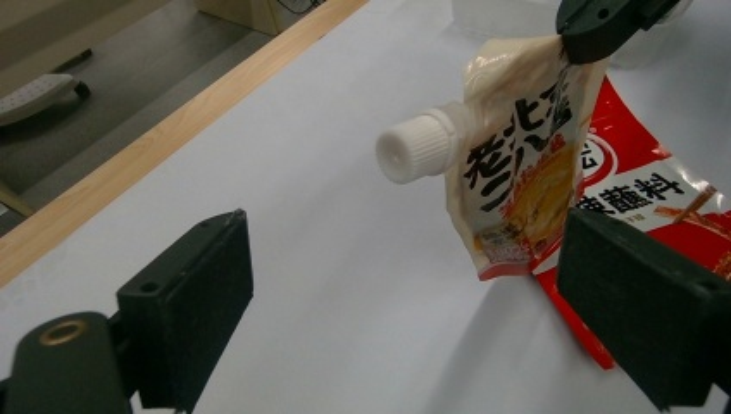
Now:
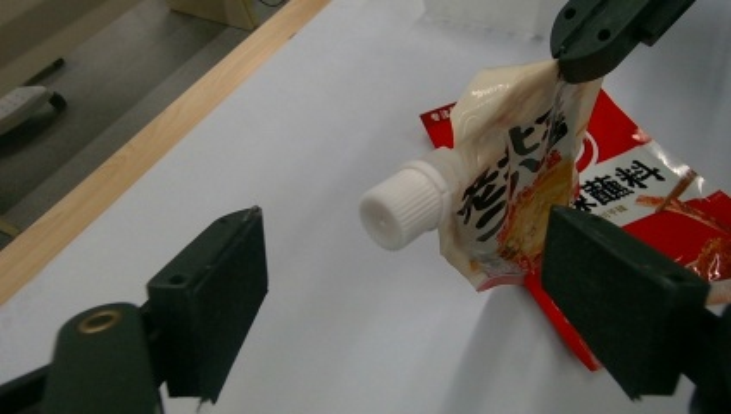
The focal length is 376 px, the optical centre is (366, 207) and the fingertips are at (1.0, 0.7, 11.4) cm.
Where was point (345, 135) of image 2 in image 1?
[365, 131]
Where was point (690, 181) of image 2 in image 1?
[709, 197]
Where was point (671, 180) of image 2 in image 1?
[690, 194]
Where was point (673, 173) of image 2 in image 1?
[692, 187]
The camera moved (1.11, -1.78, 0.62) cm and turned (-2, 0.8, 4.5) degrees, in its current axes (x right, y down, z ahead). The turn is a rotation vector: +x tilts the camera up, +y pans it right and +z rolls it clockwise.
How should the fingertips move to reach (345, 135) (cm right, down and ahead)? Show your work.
In image 1: (365, 131)
Lens distortion: small
Corrected for the turn = (365, 131) rotated by (2, -0.8, -4.5) degrees = (353, 118)
Parallax in y = 118 - 135 = -17 px
Pixels from centre = 118 - 207 = -89 px
Depth = (focal length × move down - pixels from centre × move ahead) / parallax = (376 × (-1.78) - (-89) × 0.62) / (-17) = (-669.28 - (-55.18)) / (-17) = -614.1 / (-17) = 36.1 cm
Right of the camera = (x - centre x) × depth / focal length = (345 - 366) × 36.1 / 376 = -2.0 cm
Down from the camera = (y - centre y) × depth / focal length = (135 - 207) × 36.1 / 376 = -6.9 cm
From the fingertips = (right, down, depth) - fingertips = (-2.0, -6.9, 36.1) - (1.0, 0.7, 11.4) = (-3.0, -7.6, 24.7) cm
Would closing now pinch that exact spot? no
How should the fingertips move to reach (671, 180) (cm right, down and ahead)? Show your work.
In image 1: (690, 194)
Lens distortion: small
Corrected for the turn = (690, 194) rotated by (2, -0.8, -4.5) degrees = (679, 156)
Parallax in y = 156 - 180 = -24 px
Pixels from centre = 156 - 207 = -51 px
Depth = (focal length × move down - pixels from centre × move ahead) / parallax = (376 × (-1.78) - (-51) × 0.62) / (-24) = (-669.28 - (-31.62)) / (-24) = -637.66 / (-24) = 26.6 cm
Right of the camera ≈ 21.9 cm
Down from the camera ≈ -1.9 cm
From the fingertips = (right, down, depth) - fingertips = (21.9, -1.9, 26.6) - (1.0, 0.7, 11.4) = (20.9, -2.6, 15.2) cm
Would closing now pinch that exact spot? no
